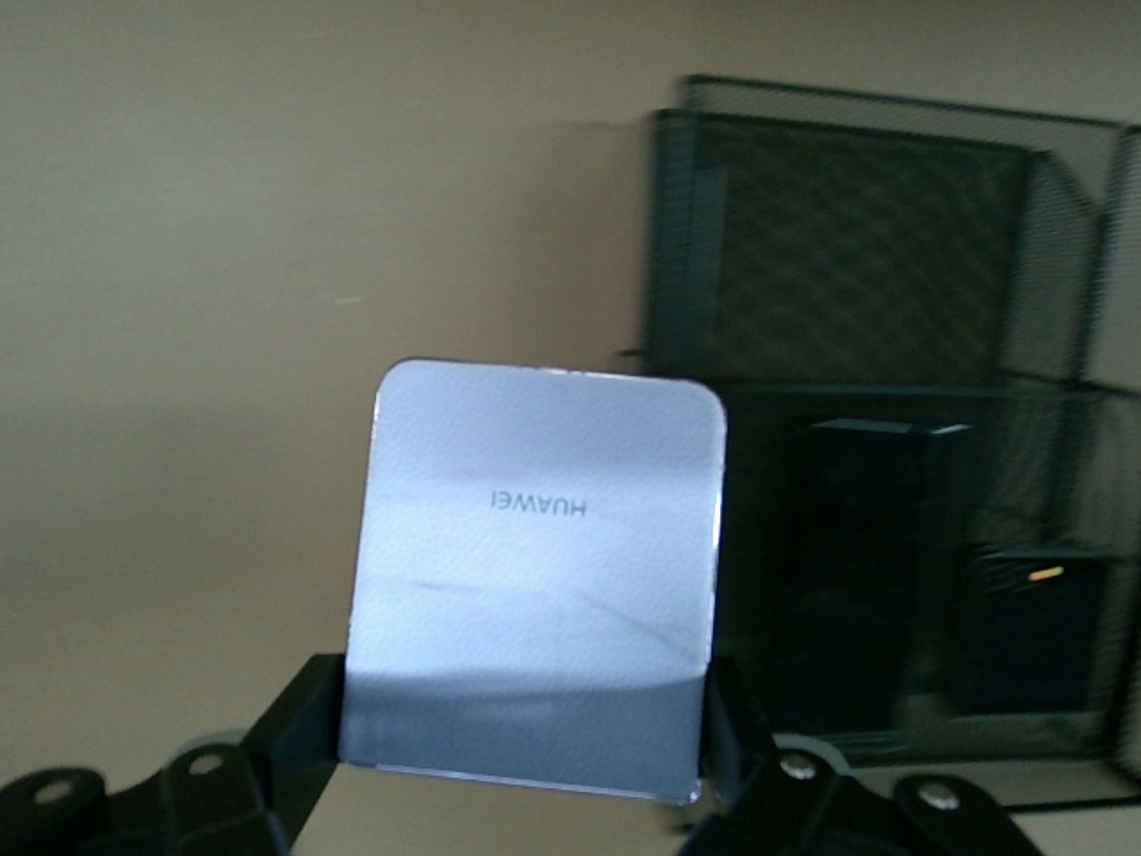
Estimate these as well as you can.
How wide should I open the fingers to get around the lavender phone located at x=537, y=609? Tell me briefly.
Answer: 0.074m or so.
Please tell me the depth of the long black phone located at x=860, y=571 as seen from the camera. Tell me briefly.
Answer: It's 0.308m away.
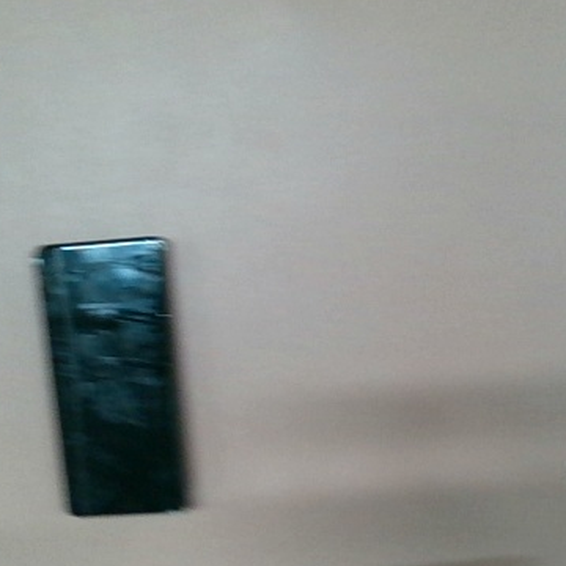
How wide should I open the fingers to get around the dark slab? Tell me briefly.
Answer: 0.073m or so.
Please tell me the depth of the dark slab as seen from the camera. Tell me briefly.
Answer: It's 0.353m away.
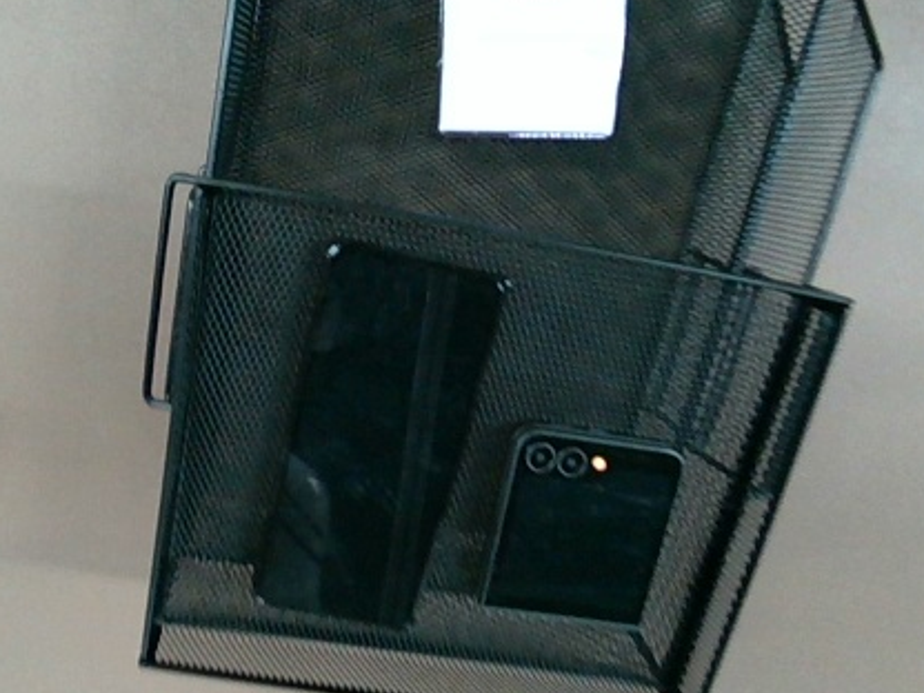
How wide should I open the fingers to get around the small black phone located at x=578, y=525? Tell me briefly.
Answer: 0.068m or so.
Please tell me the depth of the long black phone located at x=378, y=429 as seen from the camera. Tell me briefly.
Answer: It's 0.345m away.
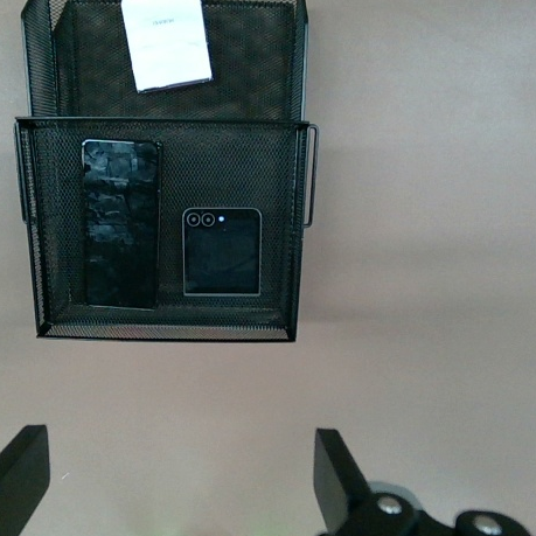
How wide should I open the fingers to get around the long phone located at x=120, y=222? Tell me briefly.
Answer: 0.067m or so.
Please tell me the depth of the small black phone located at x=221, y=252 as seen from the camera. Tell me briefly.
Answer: It's 0.421m away.
